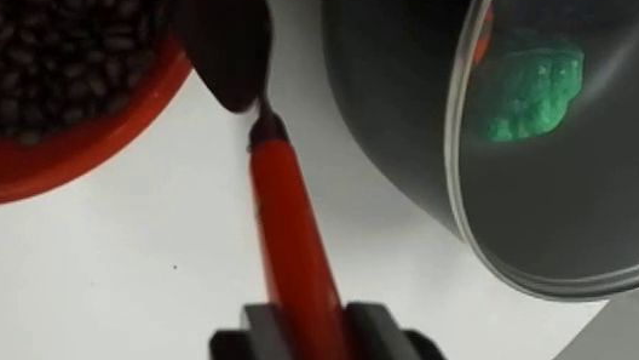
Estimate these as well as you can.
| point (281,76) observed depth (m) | 0.393 |
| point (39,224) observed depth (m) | 0.364 |
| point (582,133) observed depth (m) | 0.459 |
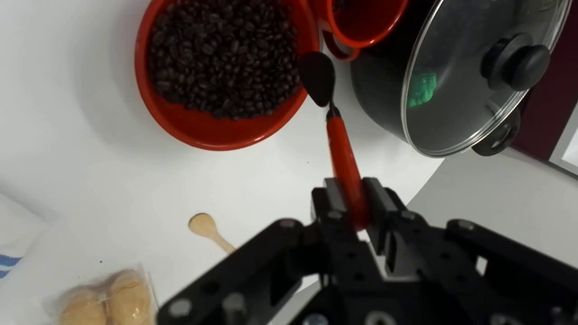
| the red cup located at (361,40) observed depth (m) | 0.298 |
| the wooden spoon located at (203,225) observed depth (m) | 0.420 |
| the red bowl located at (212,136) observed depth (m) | 0.304 |
